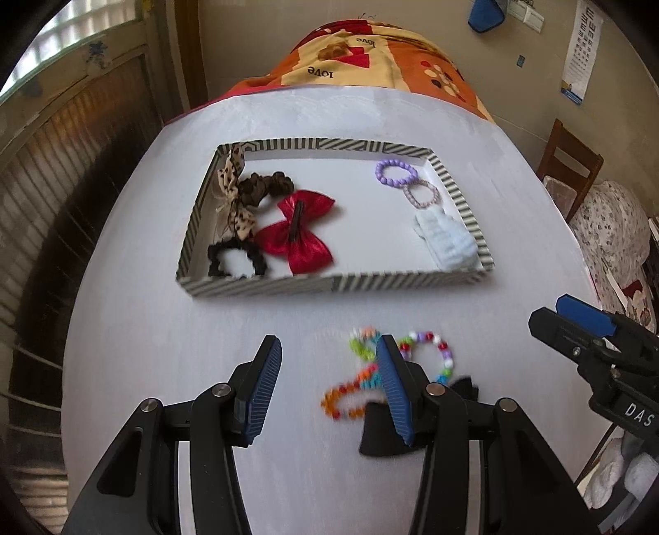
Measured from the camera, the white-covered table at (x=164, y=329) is 0.210 m away.
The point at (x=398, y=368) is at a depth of 0.088 m.
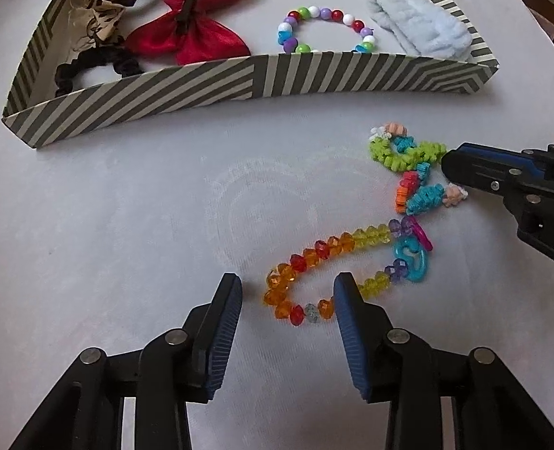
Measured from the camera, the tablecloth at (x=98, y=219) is 0.130 m away.
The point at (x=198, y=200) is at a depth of 0.138 m.
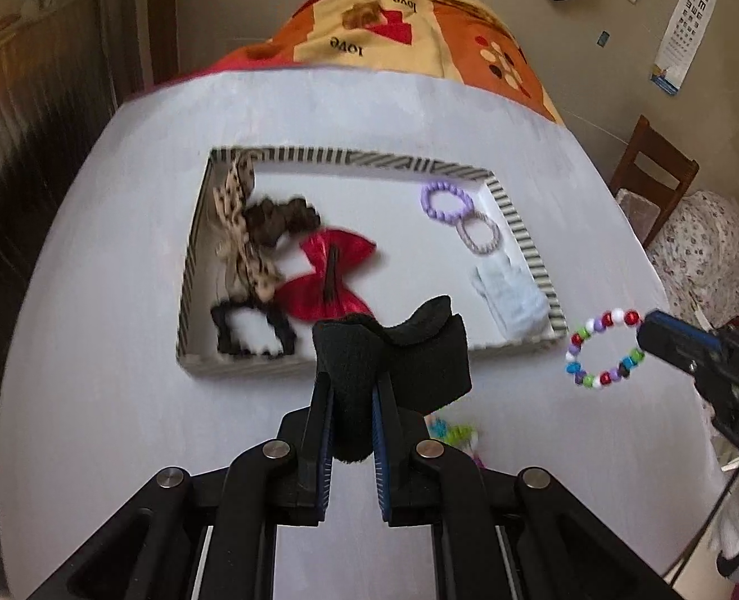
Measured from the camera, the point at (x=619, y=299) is 0.396 m away.
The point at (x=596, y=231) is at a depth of 0.463 m.
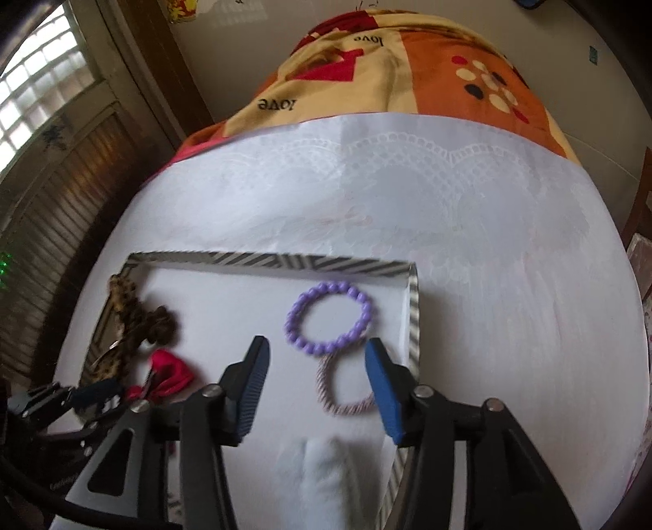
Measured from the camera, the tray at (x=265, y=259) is 0.206 m away.
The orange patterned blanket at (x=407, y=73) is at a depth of 0.239 m.
